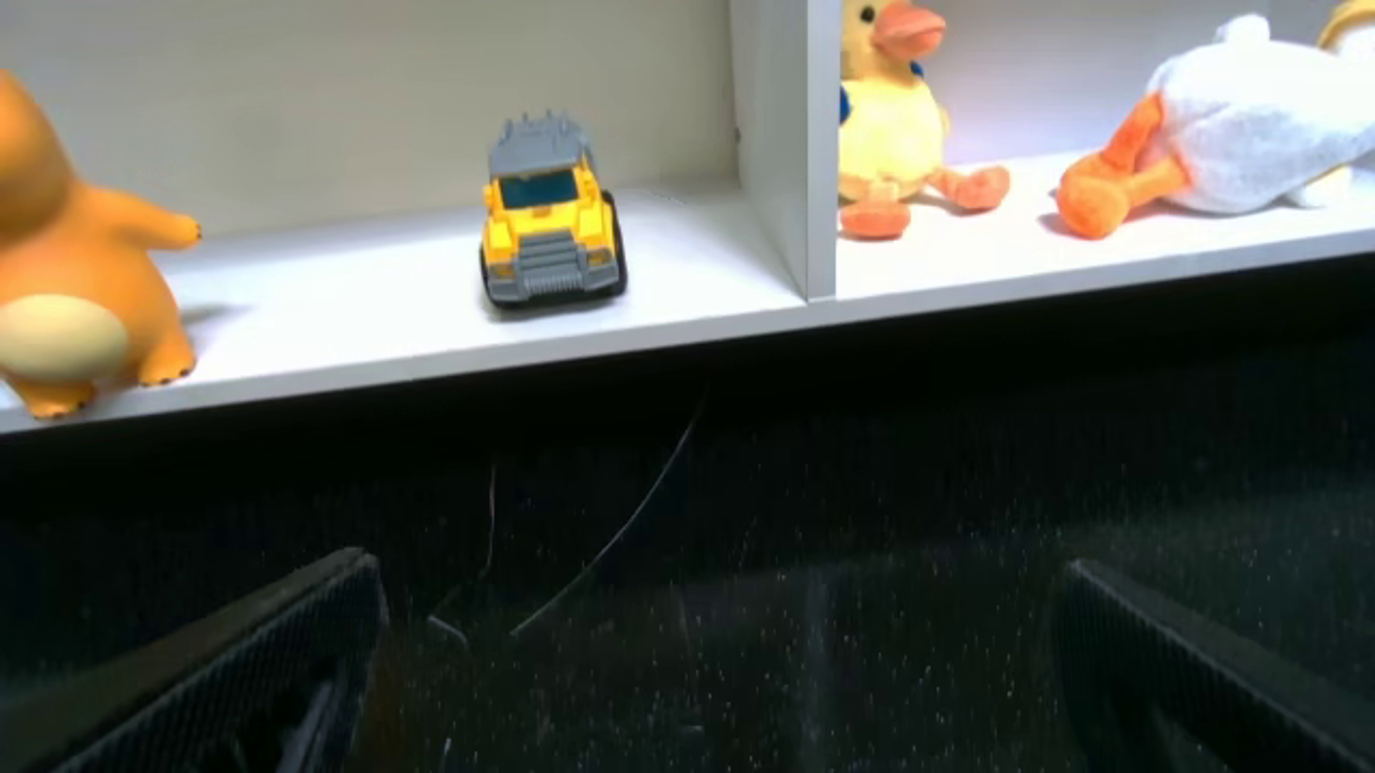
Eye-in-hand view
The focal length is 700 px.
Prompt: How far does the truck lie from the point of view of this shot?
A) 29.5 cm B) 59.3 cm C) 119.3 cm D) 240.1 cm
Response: A

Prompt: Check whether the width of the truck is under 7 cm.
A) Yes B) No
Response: A

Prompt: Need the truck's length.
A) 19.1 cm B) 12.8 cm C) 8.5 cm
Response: C

